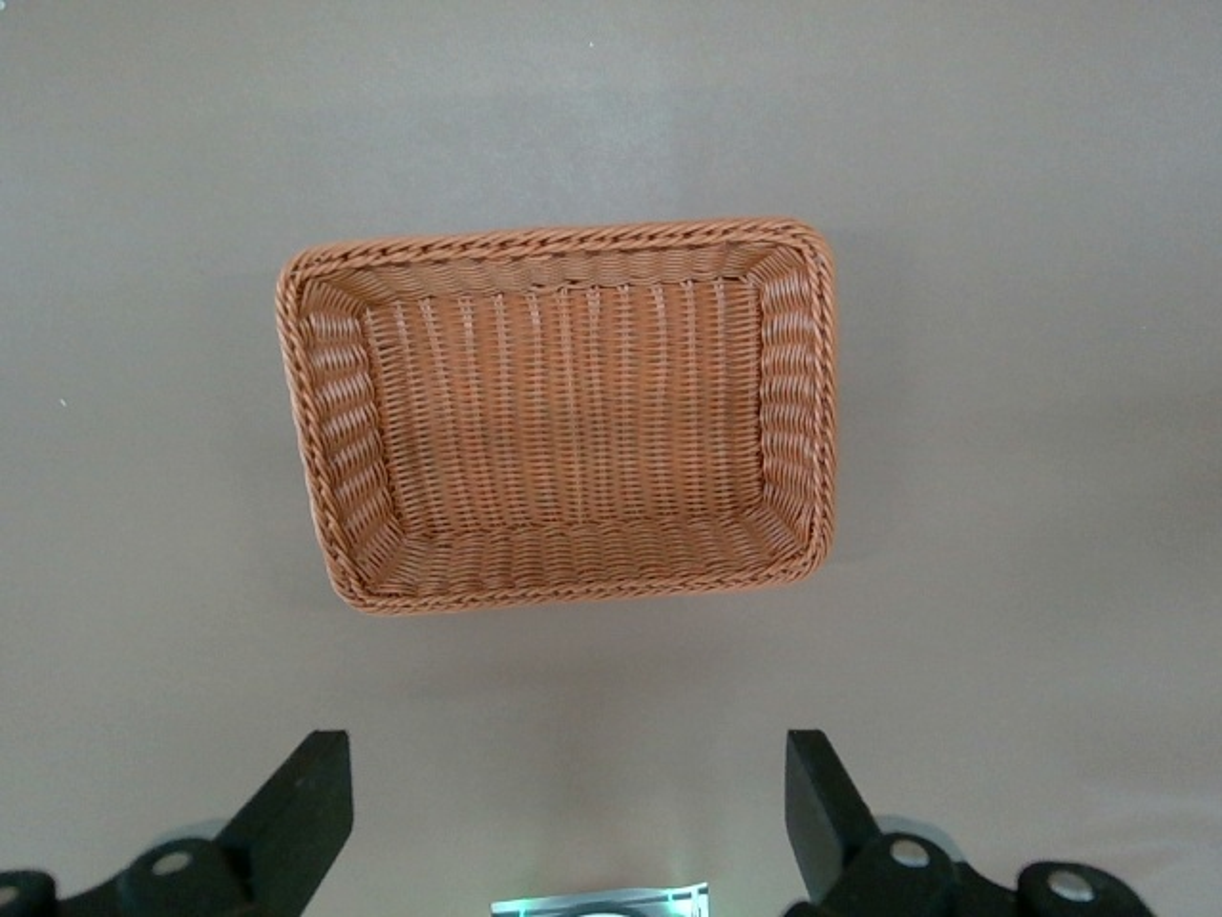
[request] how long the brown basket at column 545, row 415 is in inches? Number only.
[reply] 13.5
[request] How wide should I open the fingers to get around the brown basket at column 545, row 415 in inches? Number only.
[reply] 9.4
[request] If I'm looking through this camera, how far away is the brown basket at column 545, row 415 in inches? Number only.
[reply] 20.8
